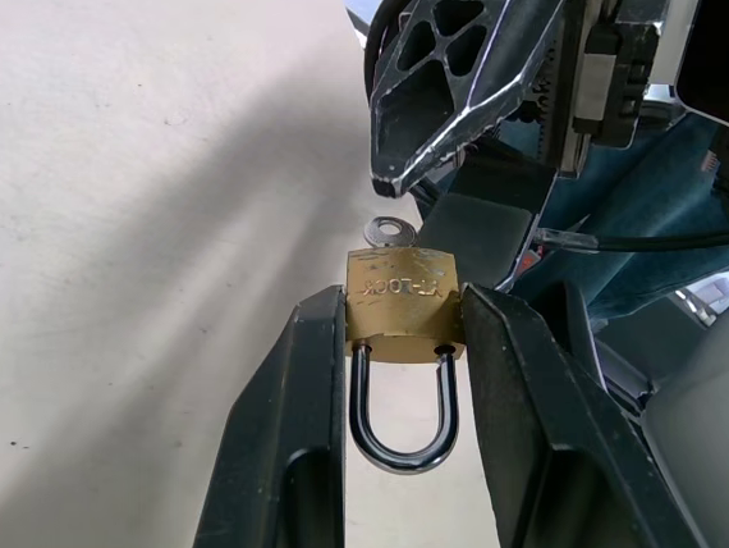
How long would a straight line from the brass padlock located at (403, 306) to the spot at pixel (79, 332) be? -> 9.4 cm
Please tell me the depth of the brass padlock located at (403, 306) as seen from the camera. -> 9.4 cm
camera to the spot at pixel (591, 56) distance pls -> 11.7 cm
